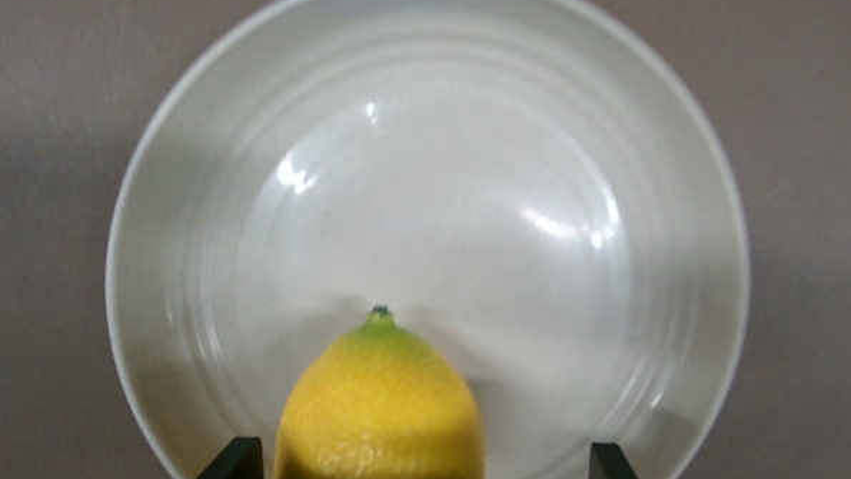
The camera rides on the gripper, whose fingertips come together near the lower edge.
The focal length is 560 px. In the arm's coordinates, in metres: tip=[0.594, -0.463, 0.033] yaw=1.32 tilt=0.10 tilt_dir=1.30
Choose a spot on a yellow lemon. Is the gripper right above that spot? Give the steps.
Yellow lemon: at (379, 459)
Where the gripper would land: (427, 468)
Gap right in the image ≈ -0.012 m
Gap up in the image ≈ 0.015 m
Image right, in the arm's axes = (cos(yaw), sin(yaw)) = (cos(1.32), sin(1.32)) = (0.248, 0.969)
Image up, in the arm's axes = (-sin(yaw), cos(yaw)) = (-0.969, 0.248)
Move = gap right × image right + gap up × image up = -0.012 × (0.248, 0.969) + 0.015 × (-0.969, 0.248) = (-0.018, -0.008) m
New position = tip + move = (0.594, -0.463) + (-0.018, -0.008) = (0.576, -0.471) m
Distance to move = √((-0.018)² + (-0.008)²) = 0.01970 m
Lined up (within 0.02 m)? 0.01970 < 0.02, so yes
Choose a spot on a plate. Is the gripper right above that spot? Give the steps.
Plate: at (474, 166)
Where the gripper would land: (427, 468)
Gap right in the image ≈ 0.020 m
Gap up in the image ≈ 0.092 m
Image right, in the arm's axes = (cos(yaw), sin(yaw)) = (cos(1.32), sin(1.32)) = (0.248, 0.969)
Image up, in the arm's axes = (-sin(yaw), cos(yaw)) = (-0.969, 0.248)
Move = gap right × image right + gap up × image up = 0.020 × (0.248, 0.969) + 0.092 × (-0.969, 0.248) = (-0.084, 0.042) m
New position = tip + move = (0.594, -0.463) + (-0.084, 0.042) = (0.510, -0.421) m
Distance to move = √((-0.084)² + 0.042²) = 0.094 m
Lined up (within 0.02 m)? 0.094 ≥ 0.02, so no
